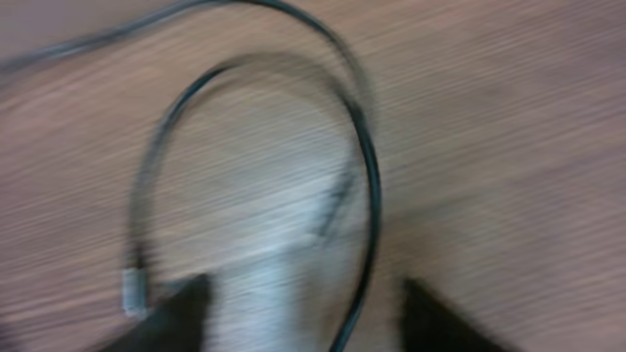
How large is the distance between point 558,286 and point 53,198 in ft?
0.95

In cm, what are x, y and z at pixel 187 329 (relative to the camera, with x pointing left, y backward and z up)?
(3.1, -8.0, -3.9)

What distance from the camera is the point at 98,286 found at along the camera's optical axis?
18.3cm

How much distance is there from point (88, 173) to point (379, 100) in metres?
0.18

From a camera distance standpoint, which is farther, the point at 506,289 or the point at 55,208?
the point at 55,208

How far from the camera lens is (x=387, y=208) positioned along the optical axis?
6.79 inches

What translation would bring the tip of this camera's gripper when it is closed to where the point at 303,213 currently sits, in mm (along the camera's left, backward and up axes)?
(3, -82, 13)

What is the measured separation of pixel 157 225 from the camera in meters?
0.18

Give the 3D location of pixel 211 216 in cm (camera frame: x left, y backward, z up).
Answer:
(5.7, -18.3, -2.4)

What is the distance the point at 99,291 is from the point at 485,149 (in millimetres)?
233

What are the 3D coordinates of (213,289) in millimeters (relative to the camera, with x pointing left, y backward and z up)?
(54, -176, -64)

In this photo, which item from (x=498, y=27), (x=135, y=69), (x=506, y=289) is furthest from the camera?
(x=135, y=69)

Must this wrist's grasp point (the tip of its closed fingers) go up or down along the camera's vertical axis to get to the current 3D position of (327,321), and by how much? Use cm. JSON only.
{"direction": "down", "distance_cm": 4.2}

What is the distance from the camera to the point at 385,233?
0.17 metres

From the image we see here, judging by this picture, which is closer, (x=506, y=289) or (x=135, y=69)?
(x=506, y=289)

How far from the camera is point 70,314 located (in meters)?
0.18

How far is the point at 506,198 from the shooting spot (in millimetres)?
166

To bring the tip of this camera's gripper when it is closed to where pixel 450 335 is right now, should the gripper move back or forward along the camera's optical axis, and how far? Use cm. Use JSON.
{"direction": "back", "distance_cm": 2.5}

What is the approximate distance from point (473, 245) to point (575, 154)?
0.241 feet

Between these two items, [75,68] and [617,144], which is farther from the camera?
[75,68]

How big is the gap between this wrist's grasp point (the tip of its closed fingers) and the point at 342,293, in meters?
0.08

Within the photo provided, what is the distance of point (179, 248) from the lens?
182 mm

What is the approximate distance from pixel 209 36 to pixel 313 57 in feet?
0.23

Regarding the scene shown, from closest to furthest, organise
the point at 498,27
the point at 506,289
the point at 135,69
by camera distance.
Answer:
the point at 506,289 → the point at 498,27 → the point at 135,69

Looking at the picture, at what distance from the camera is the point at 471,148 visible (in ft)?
0.57

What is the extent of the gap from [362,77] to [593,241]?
0.482 ft

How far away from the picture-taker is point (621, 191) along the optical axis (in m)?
0.16
